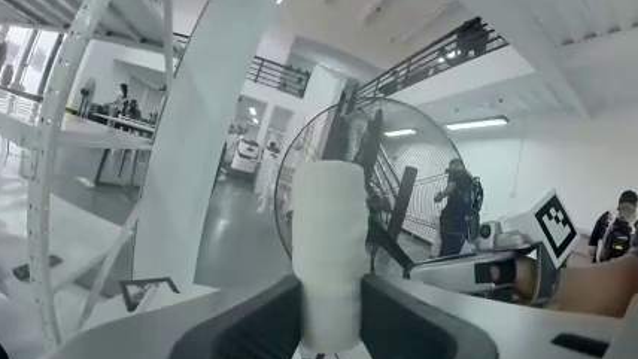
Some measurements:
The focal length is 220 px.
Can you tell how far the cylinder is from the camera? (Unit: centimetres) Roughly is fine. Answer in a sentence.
I'd estimate 10 centimetres.
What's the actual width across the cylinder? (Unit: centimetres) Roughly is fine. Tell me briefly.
About 4 centimetres across.
